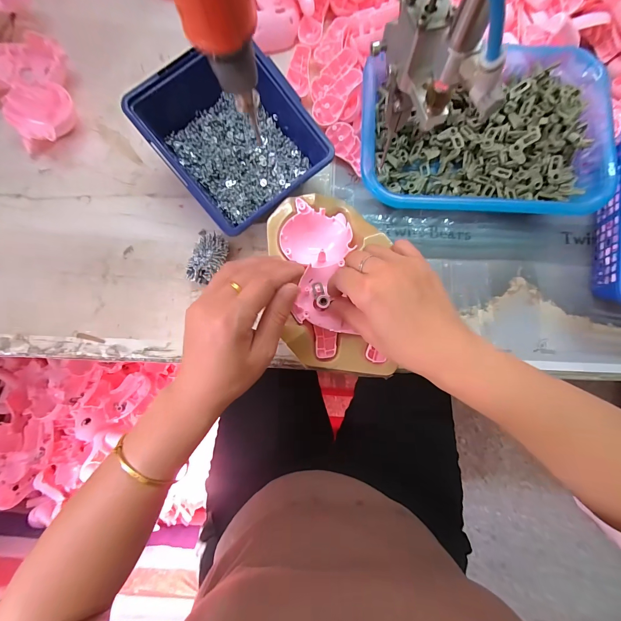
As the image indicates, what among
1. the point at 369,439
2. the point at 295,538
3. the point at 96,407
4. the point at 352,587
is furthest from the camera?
the point at 96,407

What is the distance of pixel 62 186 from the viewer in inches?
13.54

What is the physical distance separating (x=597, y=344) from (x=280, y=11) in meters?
0.527

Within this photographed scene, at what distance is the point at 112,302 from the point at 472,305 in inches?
16.09

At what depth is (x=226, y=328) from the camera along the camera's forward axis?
20.9 centimetres

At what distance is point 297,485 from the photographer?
367mm

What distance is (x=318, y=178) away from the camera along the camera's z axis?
0.356 metres

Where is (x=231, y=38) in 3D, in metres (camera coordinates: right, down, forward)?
(-0.035, -0.119, 0.130)

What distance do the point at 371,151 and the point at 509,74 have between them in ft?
0.612

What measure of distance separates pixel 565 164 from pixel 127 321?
514 mm

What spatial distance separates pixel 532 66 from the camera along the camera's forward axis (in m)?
0.317

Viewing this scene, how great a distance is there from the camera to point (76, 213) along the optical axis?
1.123ft

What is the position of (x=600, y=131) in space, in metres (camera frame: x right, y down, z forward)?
(0.308, -0.190, 0.316)

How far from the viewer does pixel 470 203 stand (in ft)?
1.082

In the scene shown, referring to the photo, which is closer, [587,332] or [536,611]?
[587,332]

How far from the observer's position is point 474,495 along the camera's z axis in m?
0.984

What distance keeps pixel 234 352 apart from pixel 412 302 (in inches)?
5.33

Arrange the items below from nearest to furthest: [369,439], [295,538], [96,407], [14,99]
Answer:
[295,538], [14,99], [369,439], [96,407]

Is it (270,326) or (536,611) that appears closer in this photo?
(270,326)

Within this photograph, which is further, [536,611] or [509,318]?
[536,611]

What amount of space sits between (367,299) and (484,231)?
0.741 ft

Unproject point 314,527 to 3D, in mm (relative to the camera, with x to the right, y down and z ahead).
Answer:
(4, 217, 298)

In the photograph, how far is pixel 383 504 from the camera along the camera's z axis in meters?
0.336
